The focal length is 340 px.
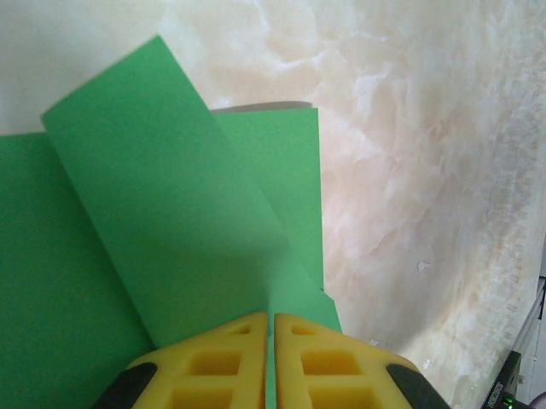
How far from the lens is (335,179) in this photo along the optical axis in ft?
0.368

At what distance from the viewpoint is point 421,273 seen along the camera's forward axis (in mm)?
176

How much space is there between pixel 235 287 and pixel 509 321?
1.406 feet

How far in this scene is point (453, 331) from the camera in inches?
9.14

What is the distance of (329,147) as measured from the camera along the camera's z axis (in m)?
0.107

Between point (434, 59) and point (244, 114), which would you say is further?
point (434, 59)

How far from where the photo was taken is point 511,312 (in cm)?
38.0

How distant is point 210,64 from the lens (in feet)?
0.243

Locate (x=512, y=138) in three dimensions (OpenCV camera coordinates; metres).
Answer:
(0.200, -0.056, 0.271)

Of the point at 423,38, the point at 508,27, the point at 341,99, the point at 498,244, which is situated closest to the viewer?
the point at 341,99

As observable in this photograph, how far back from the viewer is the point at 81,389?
65 millimetres

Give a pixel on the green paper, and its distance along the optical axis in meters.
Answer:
[171,214], 0.067 meters

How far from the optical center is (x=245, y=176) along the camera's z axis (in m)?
0.078

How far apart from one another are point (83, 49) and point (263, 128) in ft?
0.138

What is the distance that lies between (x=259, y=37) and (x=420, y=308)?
163 millimetres

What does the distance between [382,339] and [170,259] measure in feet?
0.409

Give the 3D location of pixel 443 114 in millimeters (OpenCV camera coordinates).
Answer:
(88, -47, 167)

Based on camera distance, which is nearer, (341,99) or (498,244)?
(341,99)
